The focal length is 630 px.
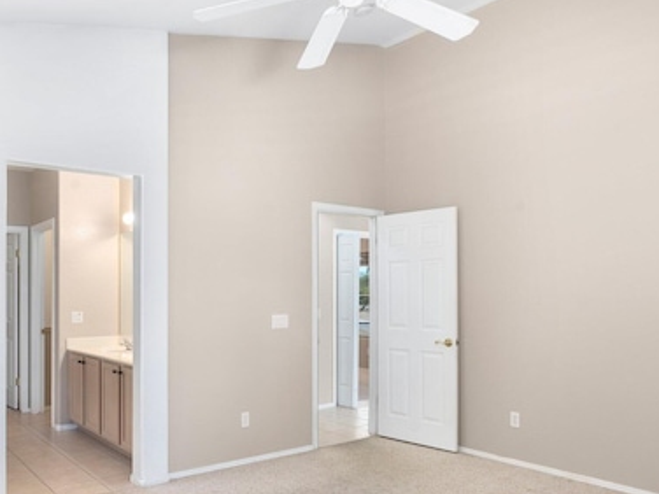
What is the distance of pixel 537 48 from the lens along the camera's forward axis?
4606 mm

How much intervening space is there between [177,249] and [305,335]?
50.3 inches

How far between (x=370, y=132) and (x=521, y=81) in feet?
4.40

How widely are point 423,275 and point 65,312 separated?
3300mm

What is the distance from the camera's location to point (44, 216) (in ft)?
20.6

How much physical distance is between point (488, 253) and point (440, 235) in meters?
0.42

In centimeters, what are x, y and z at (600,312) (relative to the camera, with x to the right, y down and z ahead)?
(175, 43, 421)

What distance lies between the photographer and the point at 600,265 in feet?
13.9

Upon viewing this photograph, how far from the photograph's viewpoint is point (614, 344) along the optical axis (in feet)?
13.5

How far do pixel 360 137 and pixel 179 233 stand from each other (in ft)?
6.24

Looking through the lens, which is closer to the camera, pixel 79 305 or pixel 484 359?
pixel 484 359

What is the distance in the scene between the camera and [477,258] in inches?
194

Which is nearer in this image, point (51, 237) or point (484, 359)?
point (484, 359)

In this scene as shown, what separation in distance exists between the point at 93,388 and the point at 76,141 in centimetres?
227

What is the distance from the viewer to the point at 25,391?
6406 mm

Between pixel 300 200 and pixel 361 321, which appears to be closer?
pixel 300 200

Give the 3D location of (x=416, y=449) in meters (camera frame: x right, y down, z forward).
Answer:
(0.69, 1.62, 5.03)

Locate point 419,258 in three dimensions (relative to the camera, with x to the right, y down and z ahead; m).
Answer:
(0.73, 0.10, 5.25)

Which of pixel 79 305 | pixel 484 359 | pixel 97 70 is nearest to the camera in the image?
pixel 97 70

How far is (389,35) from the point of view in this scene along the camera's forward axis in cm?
539

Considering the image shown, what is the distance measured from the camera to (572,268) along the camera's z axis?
172 inches

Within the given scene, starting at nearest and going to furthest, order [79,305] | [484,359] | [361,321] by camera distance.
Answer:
1. [484,359]
2. [79,305]
3. [361,321]

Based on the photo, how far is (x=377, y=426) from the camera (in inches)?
216
